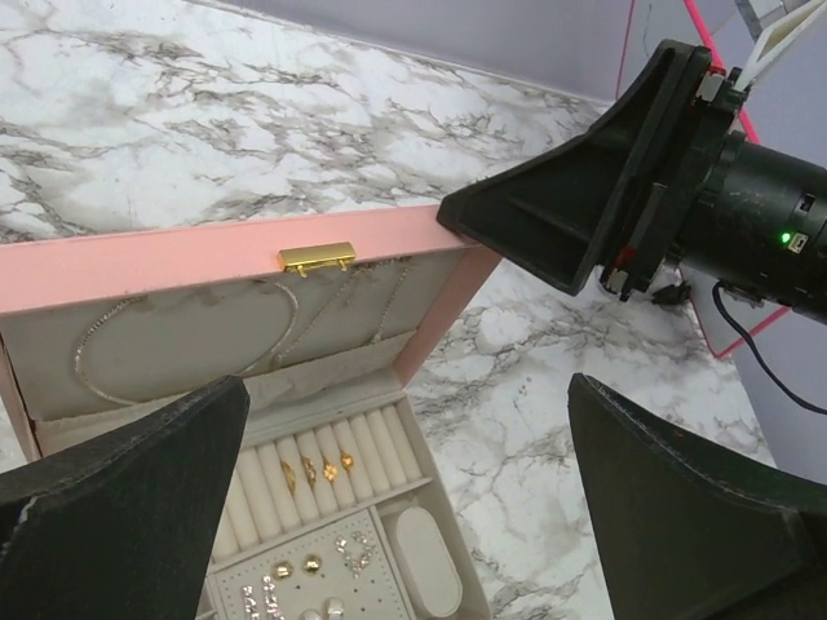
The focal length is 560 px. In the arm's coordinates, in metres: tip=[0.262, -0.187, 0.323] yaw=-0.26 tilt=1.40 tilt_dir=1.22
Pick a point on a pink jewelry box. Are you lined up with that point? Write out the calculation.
Pink jewelry box: at (312, 302)
Where the gripper would land if lowered vertically: (213, 533)
Error right in the picture ≈ 0.004 m
Error up in the picture ≈ 0.092 m
Picture right, in the arm's axes = (cos(yaw), sin(yaw)) = (cos(-0.26), sin(-0.26)) = (0.966, -0.257)
Picture up, in the arm's axes = (-sin(yaw), cos(yaw)) = (0.257, 0.966)
Move = error right * picture right + error up * picture up = 0.004 * (0.966, -0.257) + 0.092 * (0.257, 0.966) = (0.028, 0.088) m
Target = tip + move = (0.262, -0.187) + (0.028, 0.088) = (0.290, -0.099) m
Length of the move = sqrt(0.028^2 + 0.088^2) = 0.092 m
Lined up (within 0.02 m)? 0.092 >= 0.02, so no
